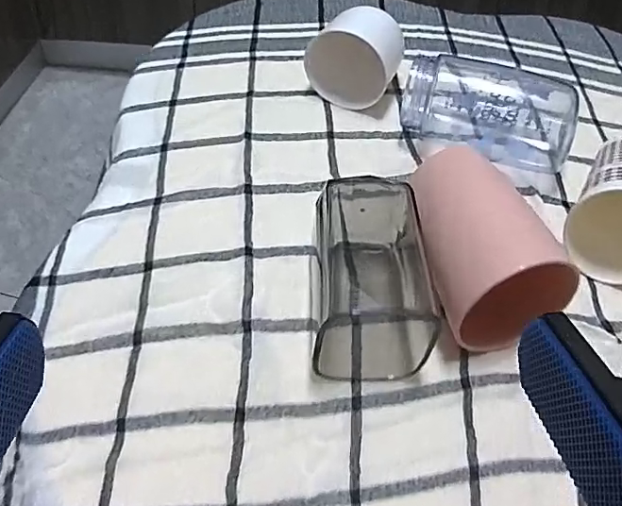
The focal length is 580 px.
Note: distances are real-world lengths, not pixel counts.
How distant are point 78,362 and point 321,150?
0.742ft

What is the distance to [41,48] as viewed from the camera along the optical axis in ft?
3.94

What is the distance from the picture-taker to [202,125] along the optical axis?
42.8 cm

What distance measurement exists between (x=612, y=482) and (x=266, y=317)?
262 mm

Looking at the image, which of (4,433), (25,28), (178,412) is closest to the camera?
(4,433)

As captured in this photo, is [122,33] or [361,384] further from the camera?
[122,33]

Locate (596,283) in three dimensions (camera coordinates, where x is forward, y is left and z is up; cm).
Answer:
(35.7, -19.1, -2.7)

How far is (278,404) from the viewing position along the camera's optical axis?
0.30m

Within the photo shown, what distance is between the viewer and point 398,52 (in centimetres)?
43.0

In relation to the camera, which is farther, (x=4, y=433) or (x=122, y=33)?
(x=122, y=33)

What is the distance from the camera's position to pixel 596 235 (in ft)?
1.12

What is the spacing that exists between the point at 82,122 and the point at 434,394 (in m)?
1.08

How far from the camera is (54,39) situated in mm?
1183

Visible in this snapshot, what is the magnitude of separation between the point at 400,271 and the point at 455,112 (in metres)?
0.15

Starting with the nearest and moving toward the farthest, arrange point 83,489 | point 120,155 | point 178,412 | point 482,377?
point 83,489, point 178,412, point 482,377, point 120,155

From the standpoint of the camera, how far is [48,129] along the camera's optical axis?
44.87 inches

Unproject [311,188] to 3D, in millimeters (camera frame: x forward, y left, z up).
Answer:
(395, -1, 44)

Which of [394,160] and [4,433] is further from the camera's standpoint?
[394,160]

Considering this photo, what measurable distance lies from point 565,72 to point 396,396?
37.4cm

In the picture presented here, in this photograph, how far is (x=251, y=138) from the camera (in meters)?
0.42

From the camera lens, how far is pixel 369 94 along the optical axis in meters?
0.43

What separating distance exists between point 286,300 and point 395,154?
15.2 cm

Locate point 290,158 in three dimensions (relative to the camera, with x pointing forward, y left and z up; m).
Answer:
(0.412, 0.015, 0.068)
